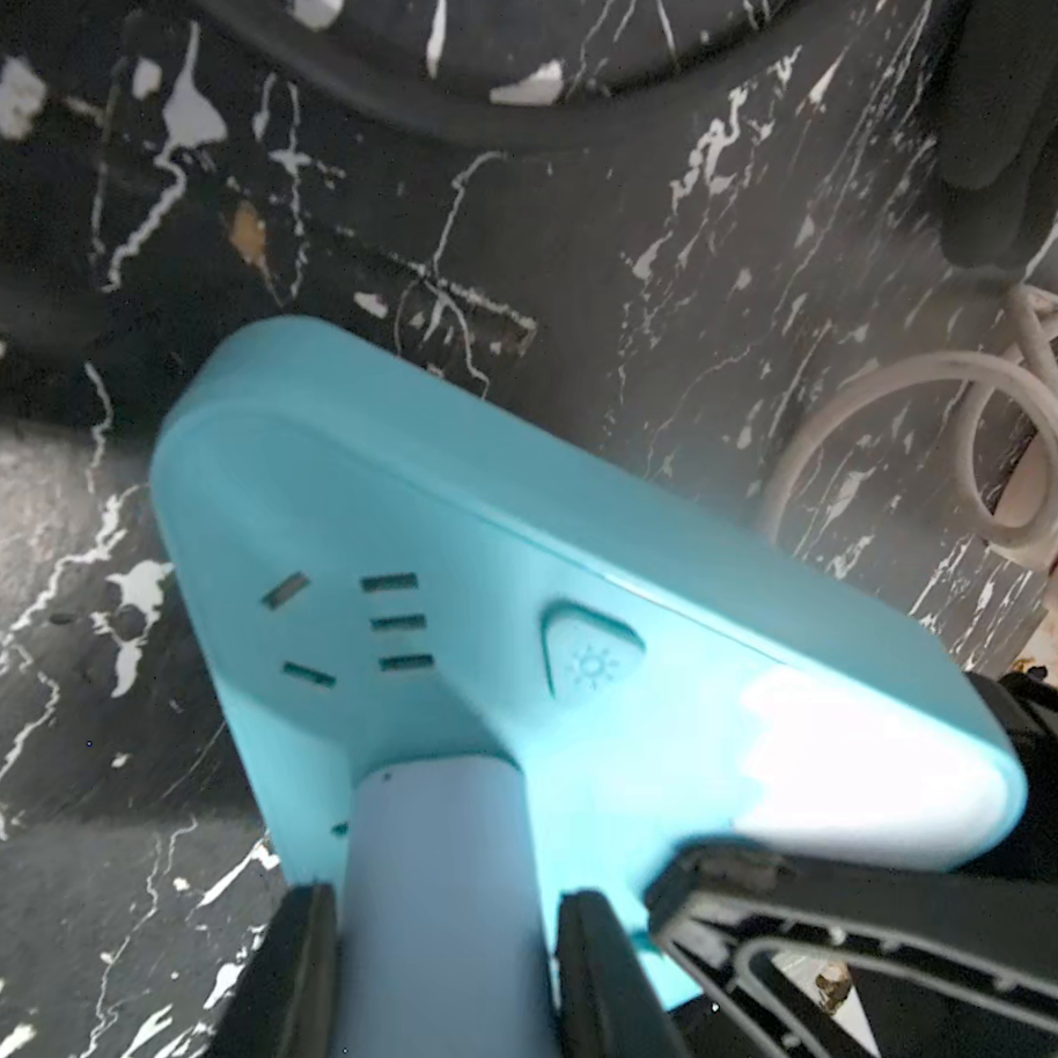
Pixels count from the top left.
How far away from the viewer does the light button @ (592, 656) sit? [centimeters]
10.2

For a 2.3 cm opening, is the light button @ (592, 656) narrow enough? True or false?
true

